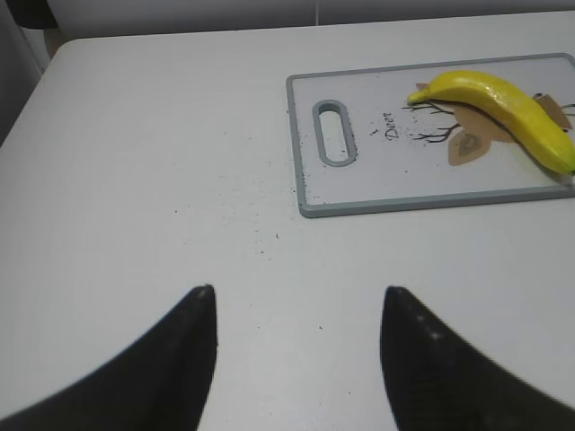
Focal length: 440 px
1. Looking at this photo, is the spot at pixel column 507, row 402 or the board located at column 359, row 192 farther from where the picture was taken?
the board located at column 359, row 192
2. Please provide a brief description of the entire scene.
A grey-edged cutting board with an elongated handle opening lies on a white surface, and a yellow banana rests on its right side. The board bears a printed design with dark branching lines and brown shapes. Two dark gripper fingers extend into view from the bottom edge of the photo.
3. Which one's nearer, the spot at pixel column 331, row 285 or the spot at pixel column 403, row 14?
the spot at pixel column 331, row 285
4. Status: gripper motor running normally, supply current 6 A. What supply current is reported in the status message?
The reported supply current is 6 A.
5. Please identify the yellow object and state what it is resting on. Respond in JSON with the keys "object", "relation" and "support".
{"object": "banana", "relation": "on", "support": "cutting board"}
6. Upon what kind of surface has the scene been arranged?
The scene is arranged on a plain white, flat surface.
